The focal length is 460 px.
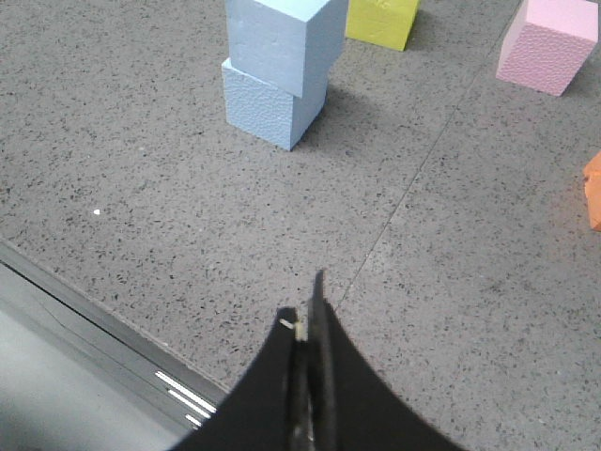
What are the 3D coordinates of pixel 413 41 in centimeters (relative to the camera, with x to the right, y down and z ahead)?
(11.4, -17.0, 45.8)

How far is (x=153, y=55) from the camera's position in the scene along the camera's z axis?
16.54 inches

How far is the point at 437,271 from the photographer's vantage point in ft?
1.040

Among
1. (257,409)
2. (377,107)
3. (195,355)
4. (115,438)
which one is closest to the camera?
(257,409)

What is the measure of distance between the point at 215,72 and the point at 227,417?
38.3 centimetres

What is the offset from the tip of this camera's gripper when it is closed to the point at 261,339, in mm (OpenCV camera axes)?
(-25, 44, 166)

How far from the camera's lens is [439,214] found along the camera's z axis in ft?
1.127

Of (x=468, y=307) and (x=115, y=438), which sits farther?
(x=115, y=438)

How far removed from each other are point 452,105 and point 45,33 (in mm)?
374

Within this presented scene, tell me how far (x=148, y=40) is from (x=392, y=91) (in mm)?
229

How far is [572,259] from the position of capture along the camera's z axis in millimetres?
330

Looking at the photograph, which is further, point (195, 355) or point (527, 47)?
point (527, 47)

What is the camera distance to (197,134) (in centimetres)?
37.2

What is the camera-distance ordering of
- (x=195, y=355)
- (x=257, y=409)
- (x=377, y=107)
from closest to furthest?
(x=257, y=409) < (x=195, y=355) < (x=377, y=107)

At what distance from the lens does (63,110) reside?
1.234 ft

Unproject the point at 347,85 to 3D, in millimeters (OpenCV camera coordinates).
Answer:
(45, -115, 416)

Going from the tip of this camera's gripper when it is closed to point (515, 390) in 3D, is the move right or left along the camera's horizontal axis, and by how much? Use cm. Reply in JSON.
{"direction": "right", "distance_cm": 12.6}

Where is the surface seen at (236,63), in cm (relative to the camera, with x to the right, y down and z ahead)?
(-4.3, -10.6, 32.7)

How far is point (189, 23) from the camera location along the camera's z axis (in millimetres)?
451

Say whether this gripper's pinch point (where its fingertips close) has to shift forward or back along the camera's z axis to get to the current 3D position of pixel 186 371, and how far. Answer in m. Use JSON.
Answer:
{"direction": "forward", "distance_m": 0.164}

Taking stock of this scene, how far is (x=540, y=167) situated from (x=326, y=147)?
174mm

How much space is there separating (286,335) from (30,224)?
284 mm

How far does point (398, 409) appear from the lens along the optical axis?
71 mm

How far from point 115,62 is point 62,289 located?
0.213m

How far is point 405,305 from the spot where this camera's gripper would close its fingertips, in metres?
0.198

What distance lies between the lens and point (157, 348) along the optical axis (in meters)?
0.281

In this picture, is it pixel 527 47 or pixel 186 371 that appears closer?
pixel 186 371
